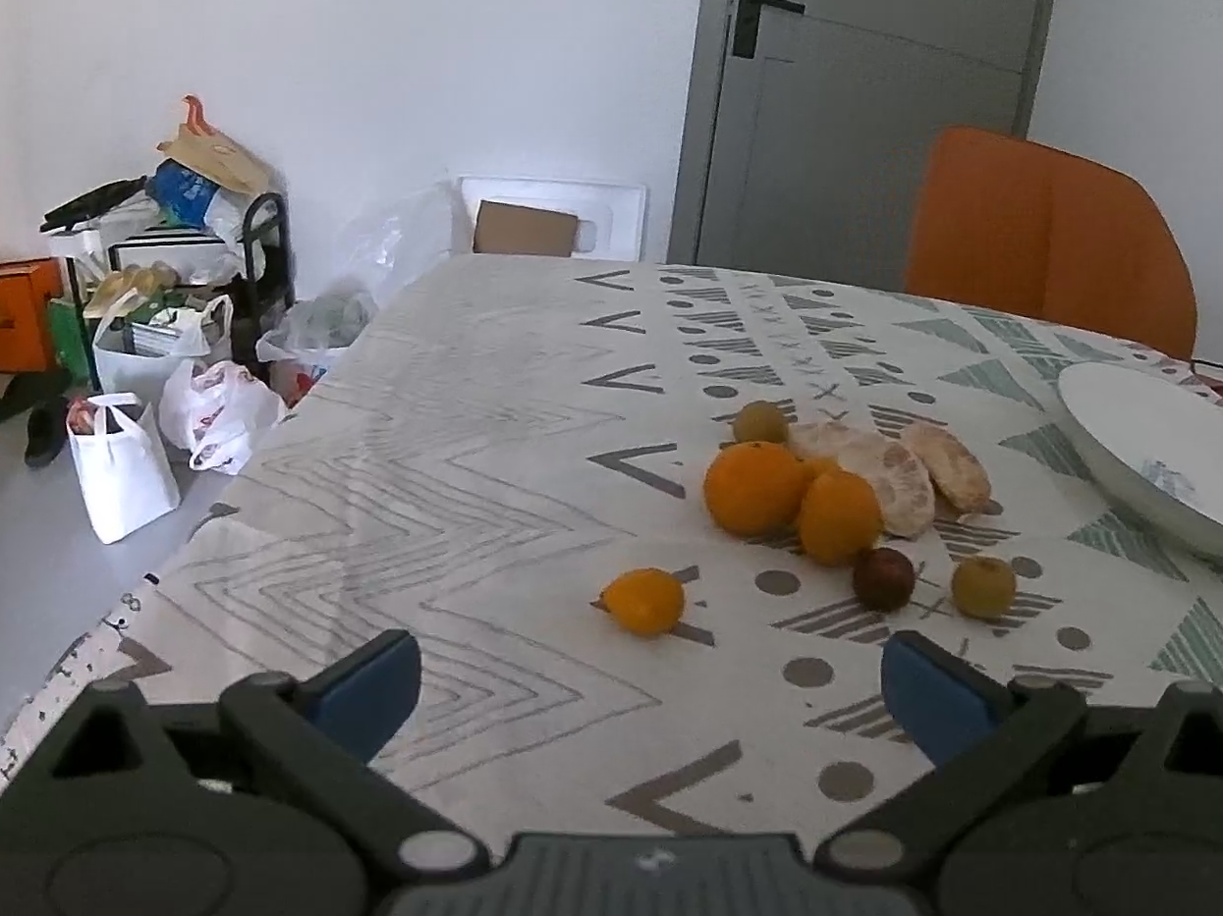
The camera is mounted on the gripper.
Prompt: Width across the small orange fruit located at (641, 599), please. Use cm.
Response: Approximately 2.5 cm.

Prompt: Which one is closer up, the small orange fruit located at (641, 599) or the white bowl?
Response: The closer one is the small orange fruit.

